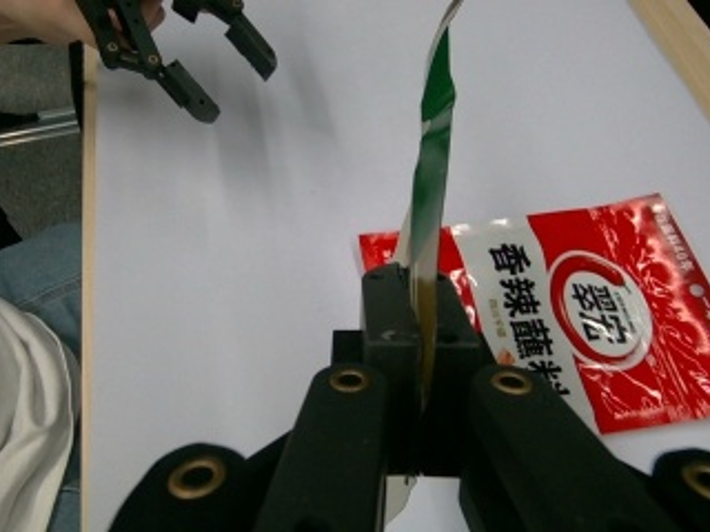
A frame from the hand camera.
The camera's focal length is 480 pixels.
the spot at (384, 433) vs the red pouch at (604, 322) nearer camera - The spot at (384, 433)
